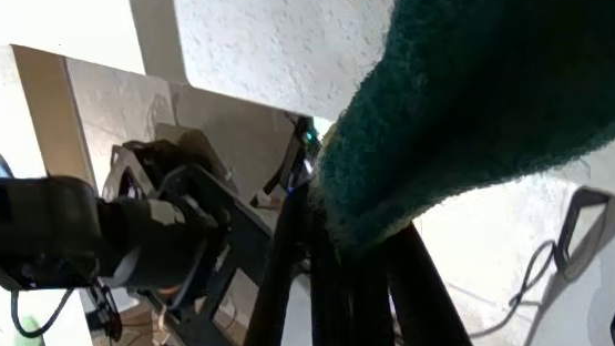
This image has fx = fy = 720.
Query: Where along the depth axis is the spot at (239, 8), counting from the camera? Reply in plain English.
Result: Measured from the camera, the spot at (239, 8) is 519 millimeters away.
Query: Relative to the camera, is the spot at (131, 60) nearer than the spot at (607, 229)? Return a boolean.
Result: True
Query: Is the separation between the spot at (48, 247) and the camera under 300 millimeters? Return a boolean.
Result: False
Query: Between the spot at (249, 251) and the spot at (48, 247), what's the distance? Reply in plain English.
Result: The estimated distance from the spot at (48, 247) to the spot at (249, 251) is 176 millimeters.
Query: Does the spot at (533, 289) fall at a range of less than 700 millimeters from the camera? Return a boolean.
Result: False
Query: What's the z-distance of the spot at (577, 245) from the camera? Reply in plain English.
Result: The image puts the spot at (577, 245) at a depth of 1109 millimeters.
Query: Could you estimate how far the spot at (249, 251) is from the camera? Reply in plain English.
Result: Looking through the camera, the spot at (249, 251) is about 641 millimeters away.
